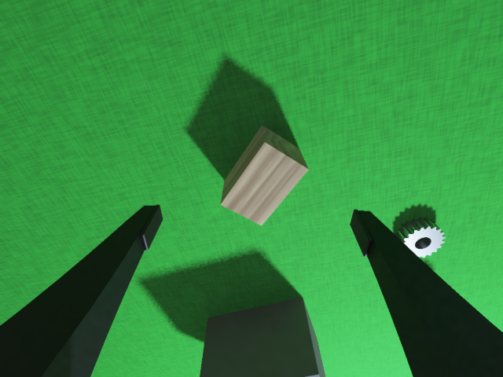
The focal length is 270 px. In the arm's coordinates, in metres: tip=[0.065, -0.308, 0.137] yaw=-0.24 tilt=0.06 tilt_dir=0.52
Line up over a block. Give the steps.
Block: at (262, 176)
Spot straight below the gripper: (252, 133)
Error right in the image ~ 0.006 m
Error up in the image ~ -0.016 m
Image right, in the arm's axes = (cos(yaw), sin(yaw)) = (cos(-0.24), sin(-0.24)) = (0.971, -0.238)
Image up, in the arm's axes = (-sin(yaw), cos(yaw)) = (0.238, 0.971)
Move = error right * image right + error up * image up = 0.006 * (0.971, -0.238) + (-0.016) * (0.238, 0.971) = (0.002, -0.017) m
New position = tip + move = (0.065, -0.308) + (0.002, -0.017) = (0.067, -0.325) m
Distance to move = sqrt(0.002**2 + (-0.017)**2) = 0.017 m
Lined up before moving (within 0.02 m)? 0.017 < 0.02, so yes
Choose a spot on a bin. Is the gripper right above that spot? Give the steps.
Bin: at (262, 343)
Spot straight below the gripper: (252, 133)
Error right in the image ~ 0.012 m
Error up in the image ~ -0.183 m
Image right, in the arm's axes = (cos(yaw), sin(yaw)) = (cos(-0.24), sin(-0.24)) = (0.971, -0.238)
Image up, in the arm's axes = (-sin(yaw), cos(yaw)) = (0.238, 0.971)
Move = error right * image right + error up * image up = 0.012 * (0.971, -0.238) + (-0.183) * (0.238, 0.971) = (-0.032, -0.181) m
New position = tip + move = (0.065, -0.308) + (-0.032, -0.181) = (0.033, -0.489) m
Distance to move = sqrt((-0.032)**2 + (-0.181)**2) = 0.184 m
Lined up (within 0.02 m)? 0.184 >= 0.02, so no
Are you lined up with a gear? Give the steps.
Gear: at (420, 231)
Spot straight below the gripper: (252, 133)
Error right in the image ~ 0.134 m
Error up in the image ~ -0.074 m
Image right, in the arm's axes = (cos(yaw), sin(yaw)) = (cos(-0.24), sin(-0.24)) = (0.971, -0.238)
Image up, in the arm's axes = (-sin(yaw), cos(yaw)) = (0.238, 0.971)
Move = error right * image right + error up * image up = 0.134 * (0.971, -0.238) + (-0.074) * (0.238, 0.971) = (0.113, -0.104) m
New position = tip + move = (0.065, -0.308) + (0.113, -0.104) = (0.178, -0.412) m
Distance to move = sqrt(0.113**2 + (-0.104)**2) = 0.154 m
Lined up (within 0.02 m)? 0.154 >= 0.02, so no
